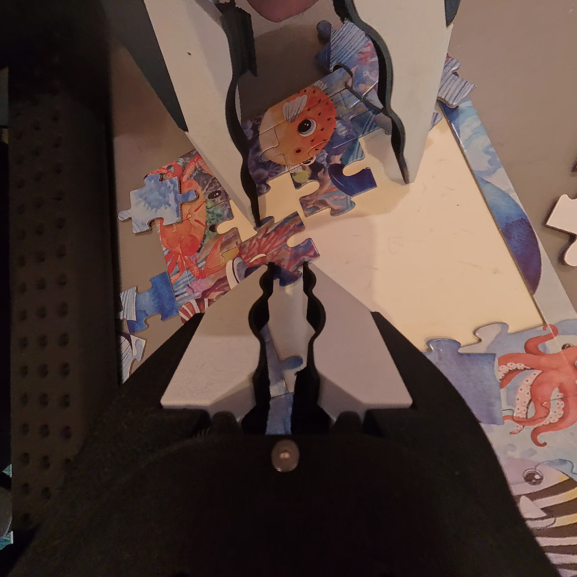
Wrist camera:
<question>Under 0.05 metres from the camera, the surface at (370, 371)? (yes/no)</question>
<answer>no</answer>
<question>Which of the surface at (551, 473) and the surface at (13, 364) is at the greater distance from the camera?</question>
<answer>surface at (13, 364)</answer>
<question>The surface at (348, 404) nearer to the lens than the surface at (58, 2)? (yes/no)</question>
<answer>yes</answer>
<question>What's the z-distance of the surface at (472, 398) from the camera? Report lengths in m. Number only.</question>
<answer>0.126</answer>
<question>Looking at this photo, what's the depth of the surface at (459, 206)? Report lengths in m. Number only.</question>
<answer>0.135</answer>
